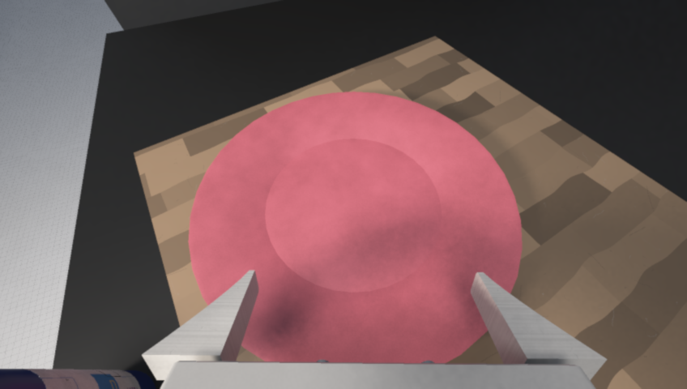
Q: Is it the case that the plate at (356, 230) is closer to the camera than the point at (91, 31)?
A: yes
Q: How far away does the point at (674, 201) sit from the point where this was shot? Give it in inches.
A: approx. 9.2 inches
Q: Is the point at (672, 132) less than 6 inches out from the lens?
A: no
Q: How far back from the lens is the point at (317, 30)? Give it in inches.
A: approx. 15.5 inches
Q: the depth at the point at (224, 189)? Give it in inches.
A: approx. 9.2 inches
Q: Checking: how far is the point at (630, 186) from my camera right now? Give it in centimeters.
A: approx. 24.3 centimeters
